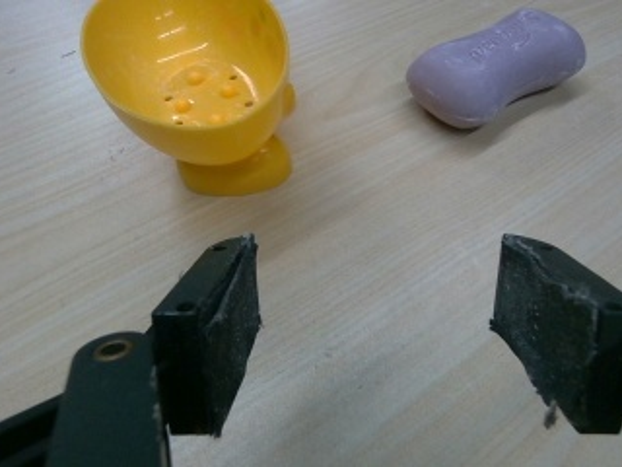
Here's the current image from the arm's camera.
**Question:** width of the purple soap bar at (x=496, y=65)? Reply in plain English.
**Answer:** About 1.5 inches, judging by the image.

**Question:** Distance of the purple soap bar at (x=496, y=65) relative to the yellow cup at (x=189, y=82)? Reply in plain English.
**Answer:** Close to 5.5 inches.

